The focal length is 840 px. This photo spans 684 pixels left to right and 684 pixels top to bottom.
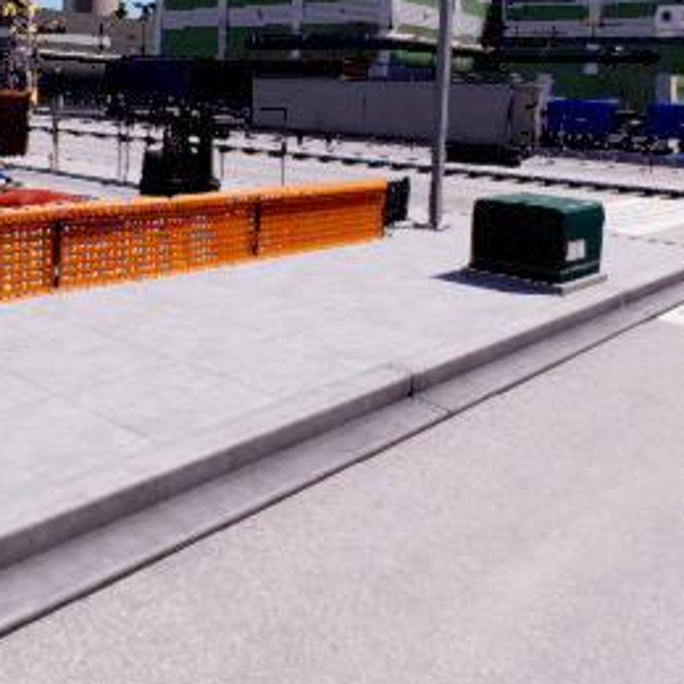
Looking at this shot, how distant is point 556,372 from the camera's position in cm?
884

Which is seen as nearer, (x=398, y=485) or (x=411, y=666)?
(x=411, y=666)

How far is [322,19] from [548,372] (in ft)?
177

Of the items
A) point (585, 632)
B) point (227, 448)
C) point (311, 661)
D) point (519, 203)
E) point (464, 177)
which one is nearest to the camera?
point (311, 661)

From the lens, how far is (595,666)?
14.8 feet

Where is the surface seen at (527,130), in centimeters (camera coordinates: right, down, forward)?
(766, -889, 3398)

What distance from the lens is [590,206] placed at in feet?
37.7

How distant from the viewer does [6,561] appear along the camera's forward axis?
474 cm

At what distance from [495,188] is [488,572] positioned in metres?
23.4

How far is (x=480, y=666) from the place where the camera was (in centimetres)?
444

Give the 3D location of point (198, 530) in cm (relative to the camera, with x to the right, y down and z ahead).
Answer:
(-85, 103, 530)

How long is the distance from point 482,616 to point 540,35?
66436 millimetres

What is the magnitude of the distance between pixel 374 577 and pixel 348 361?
301cm

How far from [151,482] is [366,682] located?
1.86 meters

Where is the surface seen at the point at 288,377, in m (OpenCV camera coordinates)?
(-0.46, 0.22, 7.36)

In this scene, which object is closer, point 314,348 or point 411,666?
point 411,666

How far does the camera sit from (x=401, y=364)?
25.6ft

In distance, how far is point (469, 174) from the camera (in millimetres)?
31004

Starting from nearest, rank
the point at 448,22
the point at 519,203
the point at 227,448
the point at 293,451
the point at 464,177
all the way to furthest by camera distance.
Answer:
1. the point at 227,448
2. the point at 293,451
3. the point at 519,203
4. the point at 448,22
5. the point at 464,177

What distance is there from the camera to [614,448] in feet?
23.2

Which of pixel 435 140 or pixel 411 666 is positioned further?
pixel 435 140

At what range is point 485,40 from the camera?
6349 centimetres

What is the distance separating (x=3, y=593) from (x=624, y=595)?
10.8 ft
